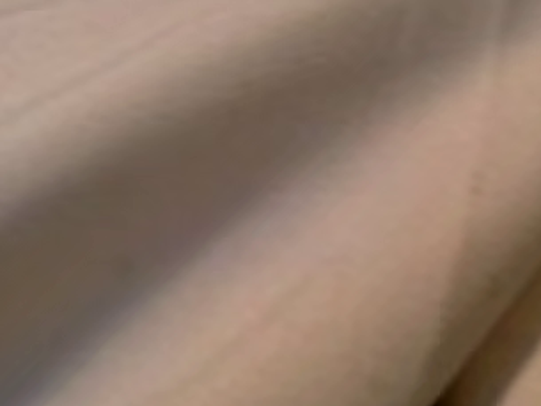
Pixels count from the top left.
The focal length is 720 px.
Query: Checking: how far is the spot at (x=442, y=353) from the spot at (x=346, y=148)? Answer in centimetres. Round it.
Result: about 2cm
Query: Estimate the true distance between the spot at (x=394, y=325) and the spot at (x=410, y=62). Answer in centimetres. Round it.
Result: about 3cm
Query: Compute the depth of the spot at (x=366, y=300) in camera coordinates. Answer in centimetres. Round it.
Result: about 6cm
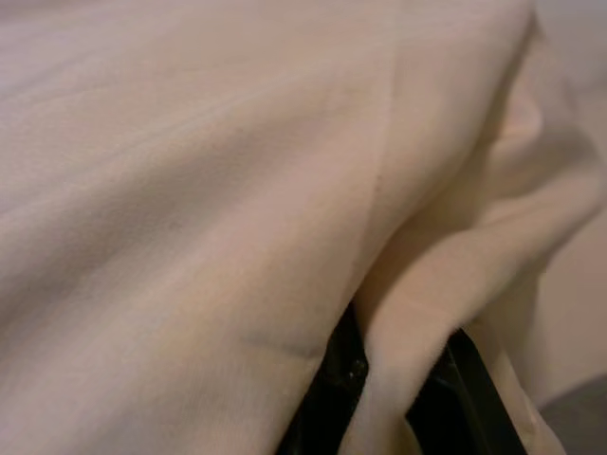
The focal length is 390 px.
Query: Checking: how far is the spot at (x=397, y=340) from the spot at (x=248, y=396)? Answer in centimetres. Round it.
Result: about 3cm
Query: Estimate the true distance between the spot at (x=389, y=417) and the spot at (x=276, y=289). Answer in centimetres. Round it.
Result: about 3cm
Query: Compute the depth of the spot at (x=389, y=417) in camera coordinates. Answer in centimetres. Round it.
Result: about 7cm
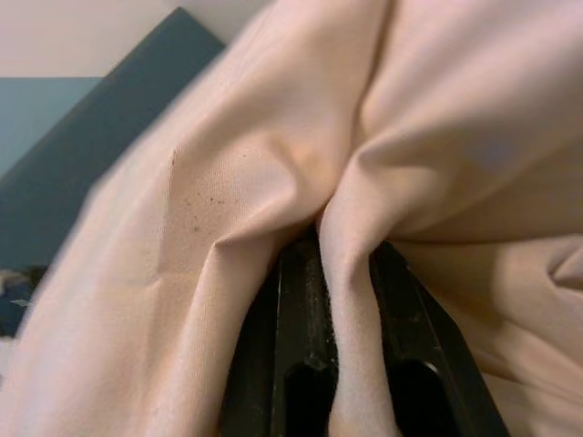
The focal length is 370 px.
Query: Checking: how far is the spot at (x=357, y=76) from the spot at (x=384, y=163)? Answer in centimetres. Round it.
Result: about 2cm
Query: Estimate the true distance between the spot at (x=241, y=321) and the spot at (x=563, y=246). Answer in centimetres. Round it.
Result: about 7cm
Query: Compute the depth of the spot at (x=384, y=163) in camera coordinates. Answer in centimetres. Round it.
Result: about 7cm
